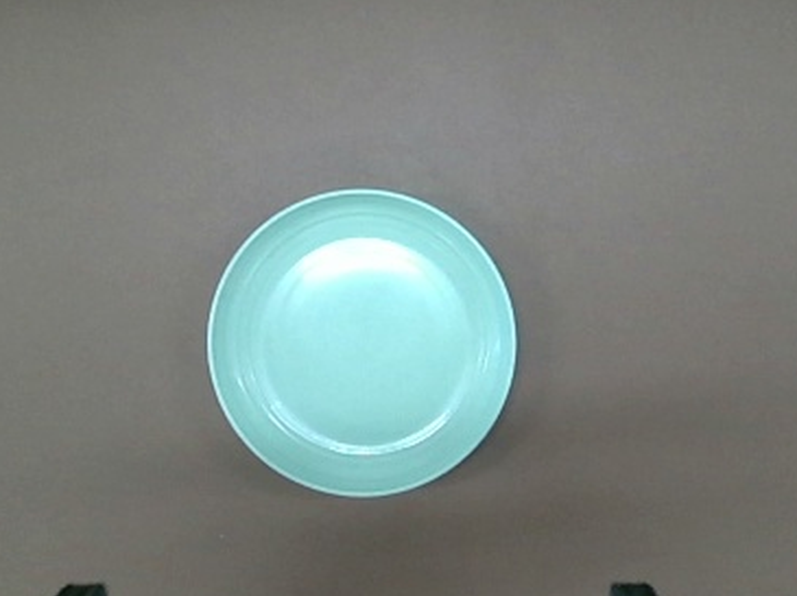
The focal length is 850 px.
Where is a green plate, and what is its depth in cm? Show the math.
Location: (361, 322)
Edge pixels: (208, 342), (514, 342)
Size in the image = 514 − 208 = 306 px
Real size ≈ 19.7 cm
Depth = focal length × real size ÷ size in the image = 850 × 19.7 ÷ 306 = 54.7 cm
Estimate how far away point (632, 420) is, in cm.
56.6
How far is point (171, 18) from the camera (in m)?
0.568
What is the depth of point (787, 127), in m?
0.562
